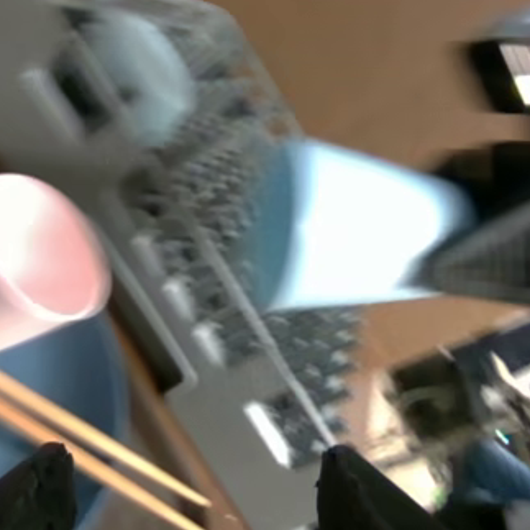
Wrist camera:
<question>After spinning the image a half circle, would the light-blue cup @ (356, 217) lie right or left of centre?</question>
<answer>left</answer>
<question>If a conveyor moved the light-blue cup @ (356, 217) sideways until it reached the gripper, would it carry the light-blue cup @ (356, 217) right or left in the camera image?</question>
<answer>left</answer>
